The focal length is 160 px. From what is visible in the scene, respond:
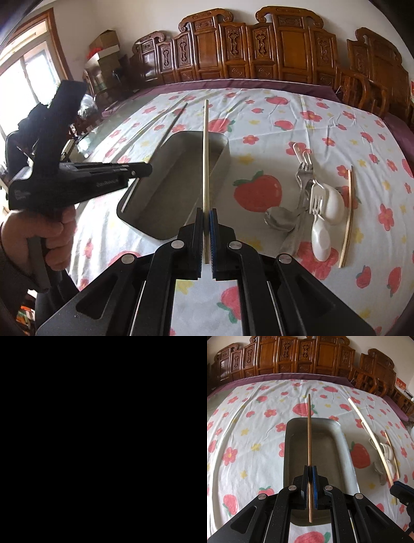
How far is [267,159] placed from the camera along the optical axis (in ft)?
0.941

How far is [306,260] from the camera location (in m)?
0.155

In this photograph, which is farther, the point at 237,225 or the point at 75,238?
the point at 75,238

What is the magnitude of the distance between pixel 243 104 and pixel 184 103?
9.31 inches

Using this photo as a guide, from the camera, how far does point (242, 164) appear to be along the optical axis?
291 mm

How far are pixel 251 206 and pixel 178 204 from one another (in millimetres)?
119

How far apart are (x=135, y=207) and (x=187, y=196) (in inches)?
3.60

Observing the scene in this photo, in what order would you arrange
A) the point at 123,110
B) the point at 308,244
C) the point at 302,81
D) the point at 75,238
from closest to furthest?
1. the point at 308,244
2. the point at 75,238
3. the point at 123,110
4. the point at 302,81

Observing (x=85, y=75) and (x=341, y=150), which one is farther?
(x=85, y=75)

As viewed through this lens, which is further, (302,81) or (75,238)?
(302,81)

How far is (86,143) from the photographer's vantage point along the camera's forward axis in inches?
23.13

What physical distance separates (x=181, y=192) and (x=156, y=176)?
56 mm

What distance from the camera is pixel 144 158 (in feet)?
1.230

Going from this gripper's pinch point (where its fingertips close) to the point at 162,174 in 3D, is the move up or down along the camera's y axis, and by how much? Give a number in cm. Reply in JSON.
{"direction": "up", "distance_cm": 3.6}

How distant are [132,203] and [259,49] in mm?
1272

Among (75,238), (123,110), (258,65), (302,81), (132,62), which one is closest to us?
(75,238)

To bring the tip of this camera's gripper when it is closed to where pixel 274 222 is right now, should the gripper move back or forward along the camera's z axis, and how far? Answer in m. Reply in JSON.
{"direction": "forward", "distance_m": 0.073}

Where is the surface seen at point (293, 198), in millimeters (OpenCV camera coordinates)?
(136, 37, 222)

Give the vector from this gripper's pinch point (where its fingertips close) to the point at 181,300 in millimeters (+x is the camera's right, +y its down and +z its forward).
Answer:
(-32, 125, 25)

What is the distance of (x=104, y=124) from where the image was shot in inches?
27.17

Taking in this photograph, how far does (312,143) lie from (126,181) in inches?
14.01

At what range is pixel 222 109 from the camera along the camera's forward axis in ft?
1.535

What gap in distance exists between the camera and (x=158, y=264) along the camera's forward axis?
63 mm

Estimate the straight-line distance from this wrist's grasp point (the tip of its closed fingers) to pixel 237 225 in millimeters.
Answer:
102

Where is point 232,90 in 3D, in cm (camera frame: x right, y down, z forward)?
(10.5, -33.9, 57.4)

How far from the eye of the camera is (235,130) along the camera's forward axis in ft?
1.218

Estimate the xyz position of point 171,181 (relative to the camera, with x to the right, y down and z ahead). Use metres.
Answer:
(-0.064, 0.014, 0.298)
